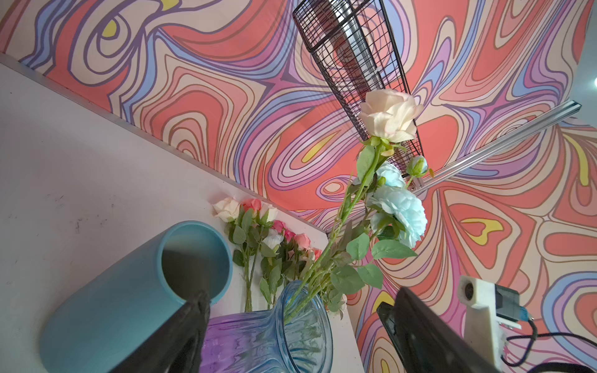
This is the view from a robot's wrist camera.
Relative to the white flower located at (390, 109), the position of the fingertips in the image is lower.
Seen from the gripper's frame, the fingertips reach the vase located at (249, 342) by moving 5.9 centimetres to the left, 18.5 centimetres down and 8.3 centimetres forward.
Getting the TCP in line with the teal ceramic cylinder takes 14.3 centimetres to the left and 7.0 centimetres down.
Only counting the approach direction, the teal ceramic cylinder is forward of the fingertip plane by 4.6 centimetres.
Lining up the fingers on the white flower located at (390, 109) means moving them 10.3 centimetres to the right and 5.2 centimetres up.
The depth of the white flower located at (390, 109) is 23.1 centimetres.
